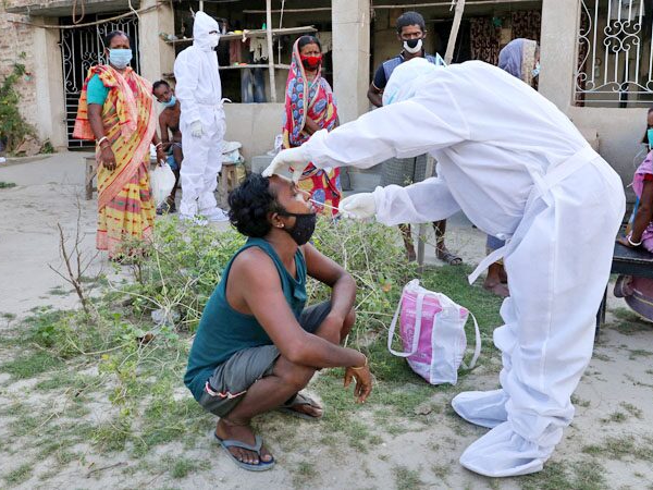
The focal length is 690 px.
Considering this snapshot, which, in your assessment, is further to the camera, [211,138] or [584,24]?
[584,24]

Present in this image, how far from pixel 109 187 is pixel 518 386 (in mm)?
3968

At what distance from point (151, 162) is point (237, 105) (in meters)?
1.78

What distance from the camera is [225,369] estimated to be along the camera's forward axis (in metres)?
2.58

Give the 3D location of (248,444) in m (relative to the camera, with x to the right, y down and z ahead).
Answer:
(-0.30, 0.76, 2.63)

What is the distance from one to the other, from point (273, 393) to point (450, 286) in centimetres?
252

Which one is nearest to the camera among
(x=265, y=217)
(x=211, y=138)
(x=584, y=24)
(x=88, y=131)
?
(x=265, y=217)

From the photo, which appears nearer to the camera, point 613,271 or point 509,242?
point 509,242

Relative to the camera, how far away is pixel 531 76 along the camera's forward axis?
5.58 metres

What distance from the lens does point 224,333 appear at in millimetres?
2622

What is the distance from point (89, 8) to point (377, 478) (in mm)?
10413

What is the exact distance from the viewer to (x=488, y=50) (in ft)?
35.1

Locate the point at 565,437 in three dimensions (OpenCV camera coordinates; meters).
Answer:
(0.99, 0.80, 2.82)

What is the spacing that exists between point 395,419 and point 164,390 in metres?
0.99

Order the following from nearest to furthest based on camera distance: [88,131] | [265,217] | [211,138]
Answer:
[265,217], [88,131], [211,138]

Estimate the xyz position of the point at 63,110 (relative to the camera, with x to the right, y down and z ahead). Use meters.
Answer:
(-4.69, -2.40, 12.30)

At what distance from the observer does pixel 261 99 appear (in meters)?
9.74

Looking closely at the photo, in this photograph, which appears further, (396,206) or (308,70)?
(308,70)

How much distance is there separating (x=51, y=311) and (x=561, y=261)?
3221 mm

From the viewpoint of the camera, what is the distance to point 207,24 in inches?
281

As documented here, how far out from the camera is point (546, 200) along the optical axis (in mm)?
2348

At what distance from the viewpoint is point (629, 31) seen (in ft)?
33.7

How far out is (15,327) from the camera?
4103 millimetres
